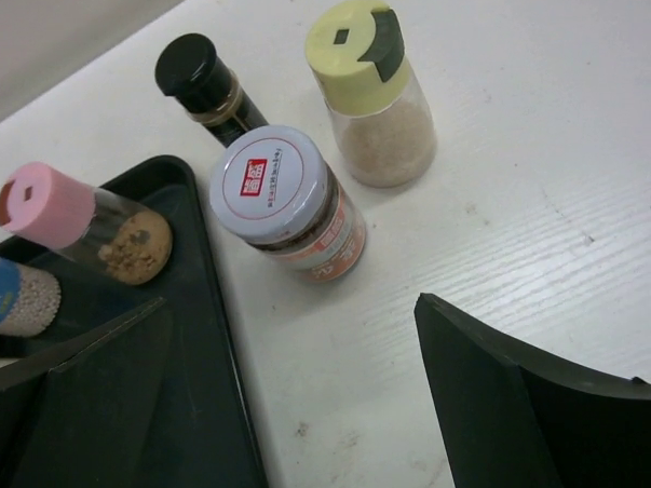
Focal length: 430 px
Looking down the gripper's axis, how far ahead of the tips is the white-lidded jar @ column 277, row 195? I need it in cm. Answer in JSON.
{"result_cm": 7.0}
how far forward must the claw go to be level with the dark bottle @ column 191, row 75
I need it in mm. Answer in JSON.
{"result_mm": 150}
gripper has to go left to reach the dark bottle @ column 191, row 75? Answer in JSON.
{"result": true}
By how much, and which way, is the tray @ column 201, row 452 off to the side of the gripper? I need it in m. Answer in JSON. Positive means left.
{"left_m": 0.065}
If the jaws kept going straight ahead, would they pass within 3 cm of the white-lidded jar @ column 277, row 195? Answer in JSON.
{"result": true}
